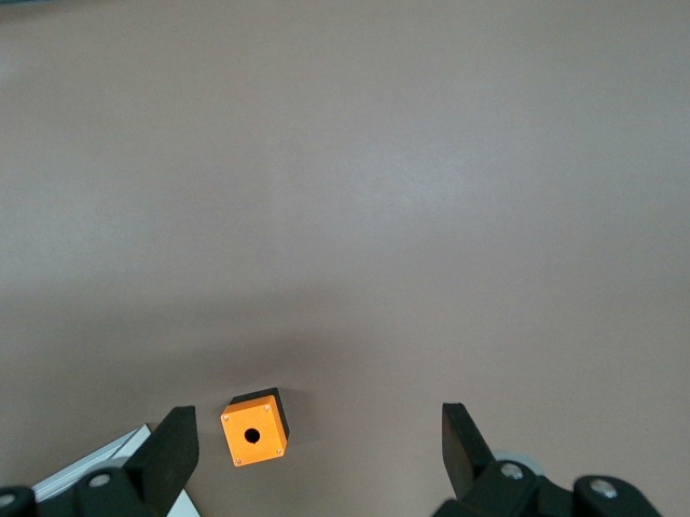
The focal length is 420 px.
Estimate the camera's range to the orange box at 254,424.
It's 57.4 centimeters away.
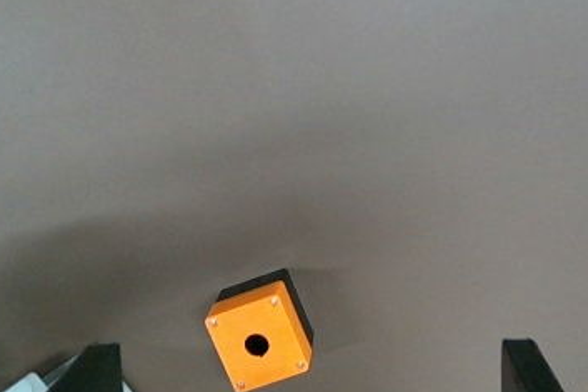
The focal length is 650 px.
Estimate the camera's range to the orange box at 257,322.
It's 57.2 centimeters away.
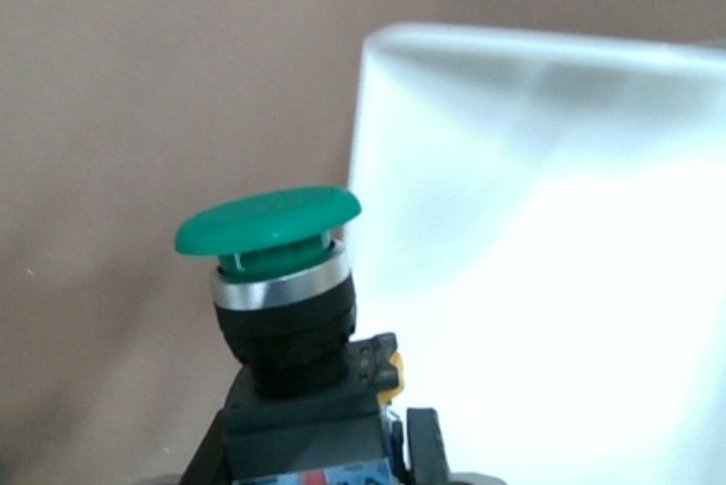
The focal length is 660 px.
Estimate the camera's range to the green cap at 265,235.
It's 13.1 centimeters away.
